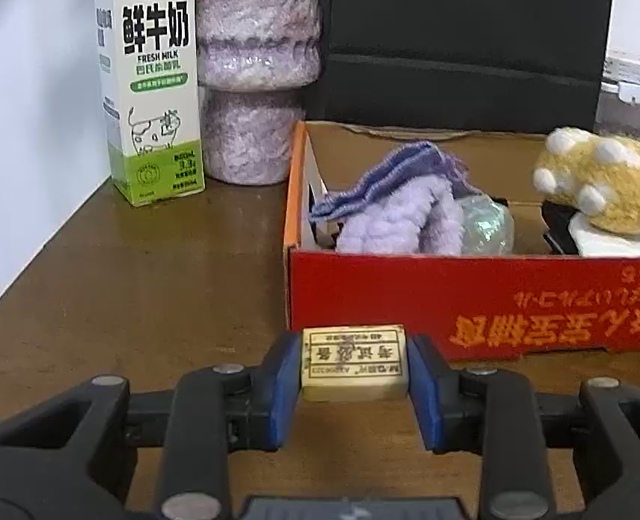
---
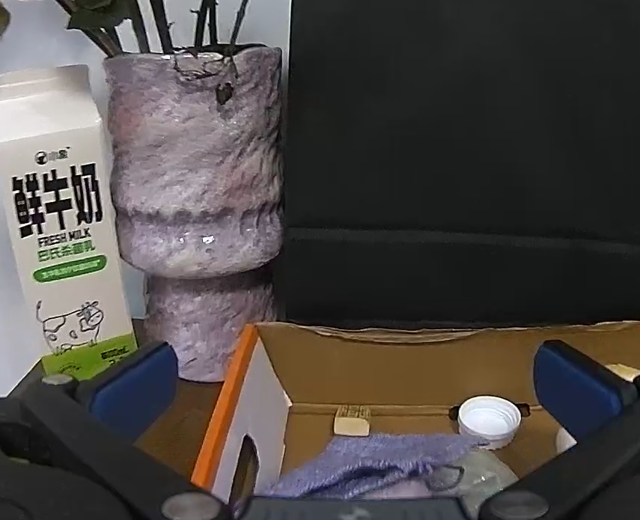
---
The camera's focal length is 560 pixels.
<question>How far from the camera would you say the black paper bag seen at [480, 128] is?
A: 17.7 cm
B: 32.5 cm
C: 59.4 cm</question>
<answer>B</answer>
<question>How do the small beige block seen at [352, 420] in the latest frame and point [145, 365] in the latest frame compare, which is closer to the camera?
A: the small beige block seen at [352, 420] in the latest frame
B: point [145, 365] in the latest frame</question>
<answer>B</answer>
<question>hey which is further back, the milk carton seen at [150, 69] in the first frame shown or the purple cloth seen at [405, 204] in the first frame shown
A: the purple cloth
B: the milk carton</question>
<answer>B</answer>
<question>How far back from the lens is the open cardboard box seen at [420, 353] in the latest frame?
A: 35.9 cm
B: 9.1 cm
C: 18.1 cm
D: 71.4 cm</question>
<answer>A</answer>
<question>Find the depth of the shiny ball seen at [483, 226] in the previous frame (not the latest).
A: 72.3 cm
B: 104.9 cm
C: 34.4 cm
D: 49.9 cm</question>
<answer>C</answer>
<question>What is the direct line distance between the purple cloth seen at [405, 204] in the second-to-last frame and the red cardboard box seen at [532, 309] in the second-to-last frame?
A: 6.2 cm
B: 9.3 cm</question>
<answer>B</answer>
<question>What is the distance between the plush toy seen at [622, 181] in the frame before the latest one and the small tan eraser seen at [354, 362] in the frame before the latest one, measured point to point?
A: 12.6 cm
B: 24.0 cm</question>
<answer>B</answer>
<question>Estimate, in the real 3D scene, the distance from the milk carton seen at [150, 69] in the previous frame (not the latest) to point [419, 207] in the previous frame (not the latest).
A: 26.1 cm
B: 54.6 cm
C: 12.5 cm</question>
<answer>A</answer>
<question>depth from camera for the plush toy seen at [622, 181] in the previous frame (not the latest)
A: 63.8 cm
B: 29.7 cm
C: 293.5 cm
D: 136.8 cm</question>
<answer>B</answer>
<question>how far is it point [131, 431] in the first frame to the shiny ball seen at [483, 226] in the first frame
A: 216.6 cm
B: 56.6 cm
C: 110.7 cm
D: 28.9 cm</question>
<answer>D</answer>
